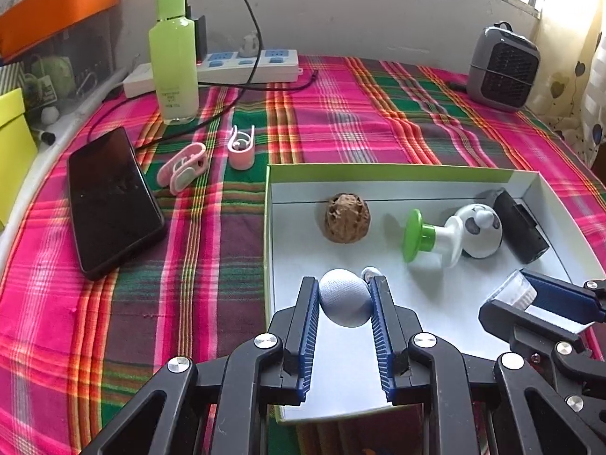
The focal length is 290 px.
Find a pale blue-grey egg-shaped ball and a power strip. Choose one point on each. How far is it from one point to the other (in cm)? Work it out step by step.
Pale blue-grey egg-shaped ball: pixel (346, 304), depth ≈ 10.6 cm
Power strip: pixel (246, 65), depth ≈ 31.8 cm
Difference across the image ≈ 25.3 cm
Depth difference = 31.8 - 10.6 = 21.2 cm
Distance = √(difference across the image² + depth difference²) = √(25.3² + 21.2²) = 33.0 cm
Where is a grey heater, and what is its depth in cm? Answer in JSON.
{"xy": [502, 69], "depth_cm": 35.0}
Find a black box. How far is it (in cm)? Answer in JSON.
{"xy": [521, 232], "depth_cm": 19.1}
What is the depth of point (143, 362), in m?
0.113
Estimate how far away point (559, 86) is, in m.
0.527
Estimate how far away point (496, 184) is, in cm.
22.3
